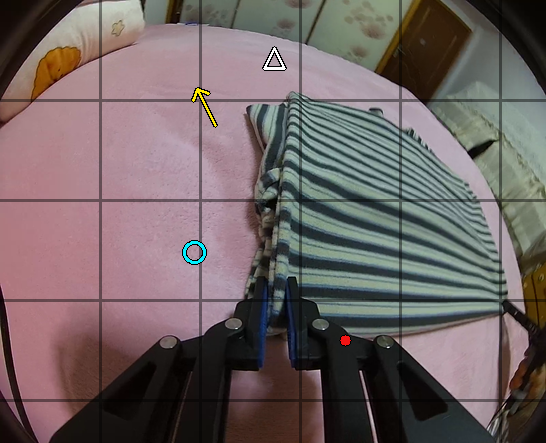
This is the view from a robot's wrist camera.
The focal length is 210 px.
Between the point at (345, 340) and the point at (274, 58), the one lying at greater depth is the point at (274, 58).
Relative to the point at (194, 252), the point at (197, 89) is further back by 87 millimetres.
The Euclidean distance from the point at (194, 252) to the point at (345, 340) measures 101 millimetres.
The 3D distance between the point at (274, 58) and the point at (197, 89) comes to 243 millimetres.
